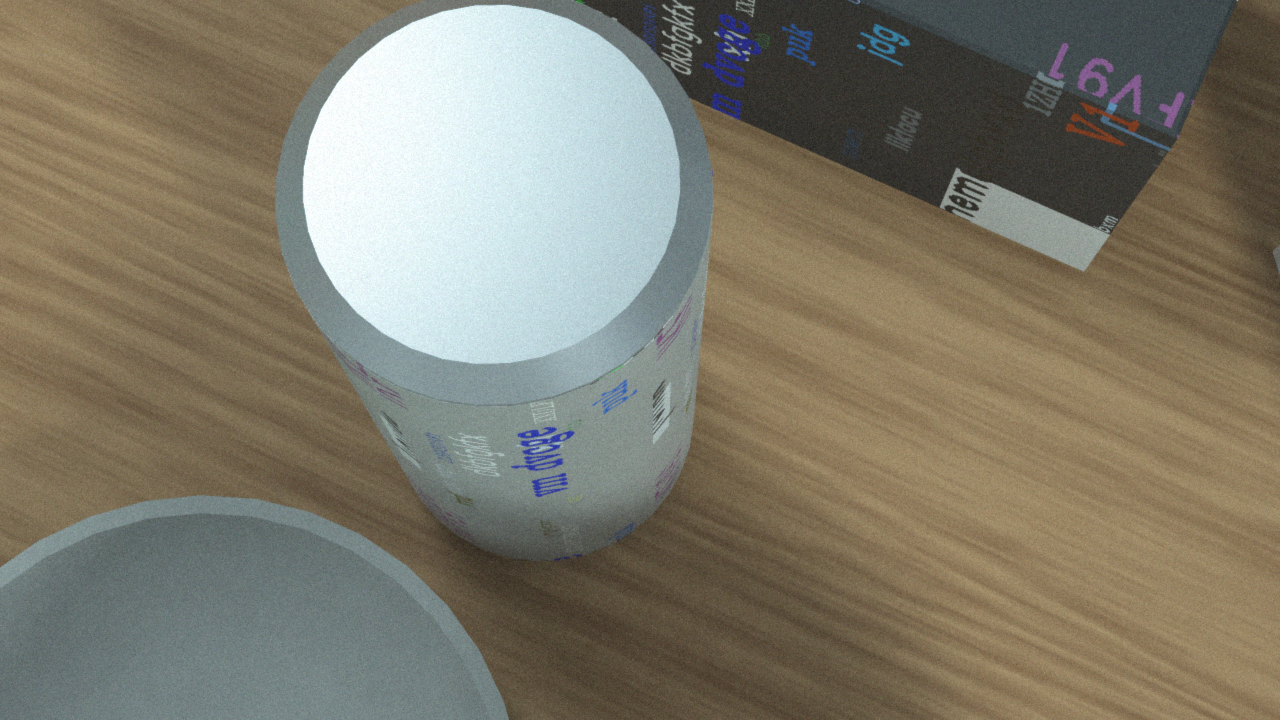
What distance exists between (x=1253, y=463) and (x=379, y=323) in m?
0.194

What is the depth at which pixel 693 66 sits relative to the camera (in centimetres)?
38.4

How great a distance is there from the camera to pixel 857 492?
38.3 cm

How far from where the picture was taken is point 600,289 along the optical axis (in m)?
0.253

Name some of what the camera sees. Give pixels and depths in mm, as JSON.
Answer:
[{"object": "can", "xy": [508, 262], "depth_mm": 254}]

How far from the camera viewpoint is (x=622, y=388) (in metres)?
0.267

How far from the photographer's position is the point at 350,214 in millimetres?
256

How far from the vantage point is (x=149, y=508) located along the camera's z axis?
358mm

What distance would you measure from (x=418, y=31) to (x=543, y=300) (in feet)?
0.122

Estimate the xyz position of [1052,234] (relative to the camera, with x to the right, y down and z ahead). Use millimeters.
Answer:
(73, -22, 382)

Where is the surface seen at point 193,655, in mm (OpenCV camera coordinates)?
(-77, 51, 372)

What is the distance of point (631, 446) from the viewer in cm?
30.5

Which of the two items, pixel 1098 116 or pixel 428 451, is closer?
pixel 428 451

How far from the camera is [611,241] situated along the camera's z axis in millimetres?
255

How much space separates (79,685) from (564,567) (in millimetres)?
86

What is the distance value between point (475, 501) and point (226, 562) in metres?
0.064

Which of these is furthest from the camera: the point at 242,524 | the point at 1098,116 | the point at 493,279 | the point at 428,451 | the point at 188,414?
the point at 188,414

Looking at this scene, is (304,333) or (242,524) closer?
(242,524)
